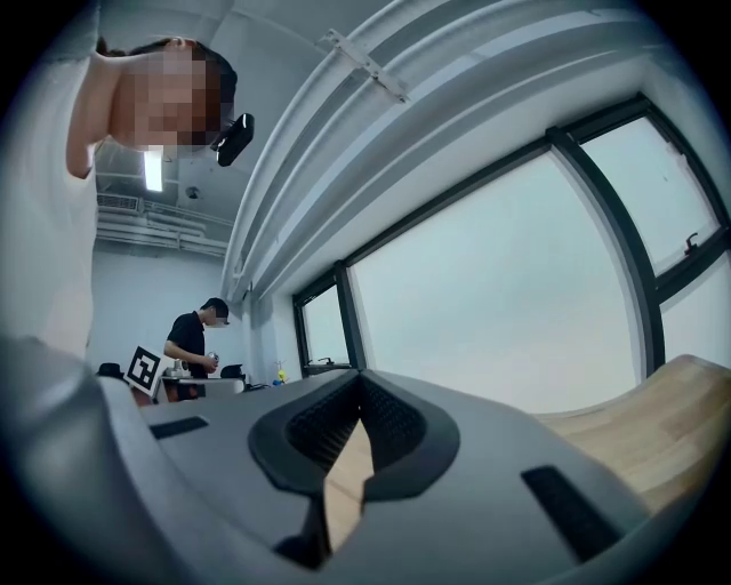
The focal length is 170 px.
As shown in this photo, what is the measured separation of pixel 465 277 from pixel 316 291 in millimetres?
1314

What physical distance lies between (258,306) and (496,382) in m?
2.747

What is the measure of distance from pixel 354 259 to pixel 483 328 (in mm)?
1020

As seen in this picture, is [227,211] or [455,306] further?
[227,211]

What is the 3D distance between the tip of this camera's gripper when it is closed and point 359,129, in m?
0.949

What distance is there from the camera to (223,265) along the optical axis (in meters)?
2.298

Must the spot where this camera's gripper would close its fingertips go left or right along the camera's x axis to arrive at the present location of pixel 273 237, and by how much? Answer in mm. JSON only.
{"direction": "left", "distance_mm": 694}

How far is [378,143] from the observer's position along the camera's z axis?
0.746 meters

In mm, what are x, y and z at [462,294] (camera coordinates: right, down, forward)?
(525, 30, 845)

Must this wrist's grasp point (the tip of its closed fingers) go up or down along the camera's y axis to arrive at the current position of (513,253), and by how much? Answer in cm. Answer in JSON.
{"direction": "up", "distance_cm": 22.7}

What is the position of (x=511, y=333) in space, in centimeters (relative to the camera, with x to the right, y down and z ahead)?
(70.5, 21.3, 66.0)

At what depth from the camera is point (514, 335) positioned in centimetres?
64.6

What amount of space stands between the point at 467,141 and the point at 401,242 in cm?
70.7

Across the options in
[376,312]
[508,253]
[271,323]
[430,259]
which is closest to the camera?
[508,253]

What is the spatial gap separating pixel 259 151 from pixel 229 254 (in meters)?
1.318

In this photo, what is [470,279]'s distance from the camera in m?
0.821

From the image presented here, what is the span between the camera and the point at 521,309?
25.04 inches

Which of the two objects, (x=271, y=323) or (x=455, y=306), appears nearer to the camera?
(x=455, y=306)

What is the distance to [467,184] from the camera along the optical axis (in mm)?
767

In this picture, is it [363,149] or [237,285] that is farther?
[237,285]

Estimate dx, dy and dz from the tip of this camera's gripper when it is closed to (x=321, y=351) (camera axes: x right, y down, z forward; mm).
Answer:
(-425, 587, 1558)

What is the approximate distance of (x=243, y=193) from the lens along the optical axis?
77.37 inches

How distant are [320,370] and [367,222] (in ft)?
4.638

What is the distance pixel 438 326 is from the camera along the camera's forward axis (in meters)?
0.925

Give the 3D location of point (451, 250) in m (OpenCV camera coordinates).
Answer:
(0.497, -0.215, 0.898)

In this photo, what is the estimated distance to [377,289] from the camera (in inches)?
49.35

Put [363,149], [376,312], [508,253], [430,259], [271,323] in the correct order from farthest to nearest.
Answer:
[271,323] → [376,312] → [430,259] → [363,149] → [508,253]
